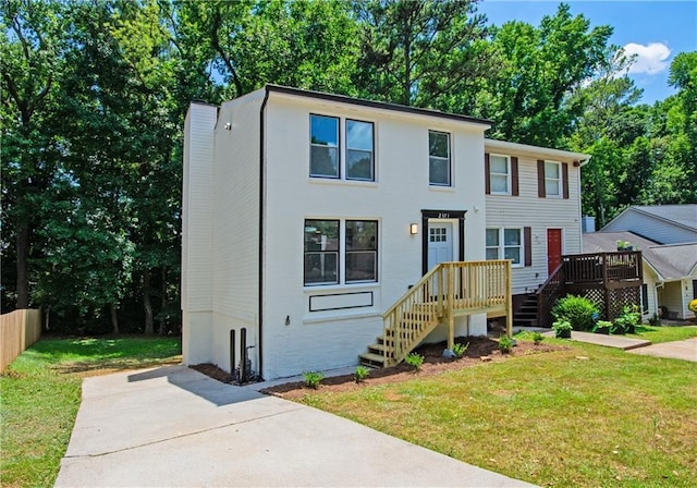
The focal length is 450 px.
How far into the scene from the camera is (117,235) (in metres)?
19.3

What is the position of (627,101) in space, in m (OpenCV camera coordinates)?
(24.93, -12.68, 40.00)

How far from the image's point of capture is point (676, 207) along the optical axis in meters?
26.2

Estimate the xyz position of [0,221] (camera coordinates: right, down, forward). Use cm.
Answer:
(-1595, -102, 2055)

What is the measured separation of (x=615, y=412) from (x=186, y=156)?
12.4 meters

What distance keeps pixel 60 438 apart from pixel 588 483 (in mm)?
6148

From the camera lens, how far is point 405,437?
17.4 ft

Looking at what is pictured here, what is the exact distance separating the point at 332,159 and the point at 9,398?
7780mm

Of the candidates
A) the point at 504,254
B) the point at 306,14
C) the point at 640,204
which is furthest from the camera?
the point at 640,204

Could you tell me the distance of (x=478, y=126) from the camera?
12672 millimetres

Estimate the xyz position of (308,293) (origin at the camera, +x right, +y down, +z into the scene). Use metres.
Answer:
(-0.89, 1.11, 10.06)

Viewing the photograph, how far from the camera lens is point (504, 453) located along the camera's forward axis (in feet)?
15.6

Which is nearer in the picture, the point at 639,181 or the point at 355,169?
the point at 355,169

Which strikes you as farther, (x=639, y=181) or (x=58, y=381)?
(x=639, y=181)

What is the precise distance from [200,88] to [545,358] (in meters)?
18.3

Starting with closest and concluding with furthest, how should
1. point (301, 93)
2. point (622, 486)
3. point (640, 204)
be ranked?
point (622, 486) → point (301, 93) → point (640, 204)

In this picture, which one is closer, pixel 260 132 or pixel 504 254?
pixel 260 132

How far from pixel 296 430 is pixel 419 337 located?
4.89m

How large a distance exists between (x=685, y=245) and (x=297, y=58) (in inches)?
829

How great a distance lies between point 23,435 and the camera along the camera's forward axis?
227 inches

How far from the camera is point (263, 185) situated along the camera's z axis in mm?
9766

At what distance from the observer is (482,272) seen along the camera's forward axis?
36.1ft

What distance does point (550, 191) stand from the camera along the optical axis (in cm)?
1798
